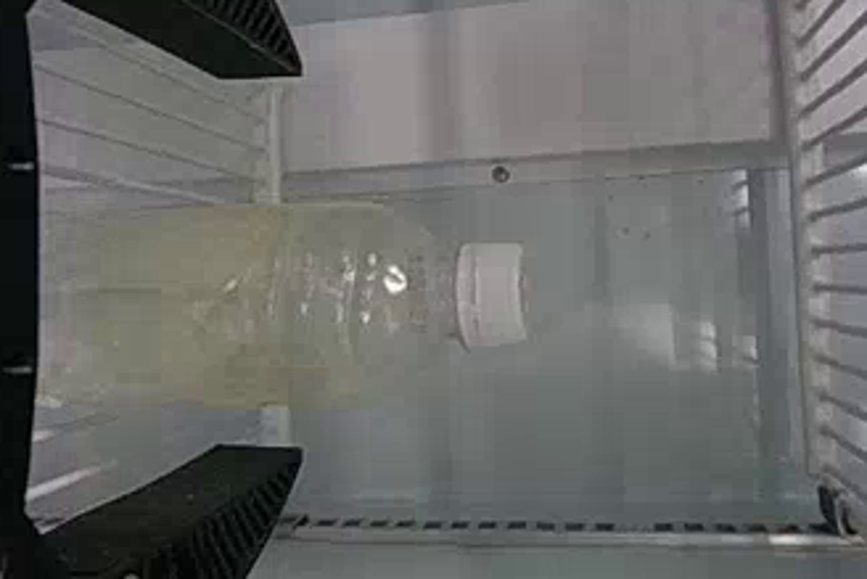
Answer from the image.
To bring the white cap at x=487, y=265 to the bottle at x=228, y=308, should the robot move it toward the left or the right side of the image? left
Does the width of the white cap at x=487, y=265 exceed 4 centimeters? no
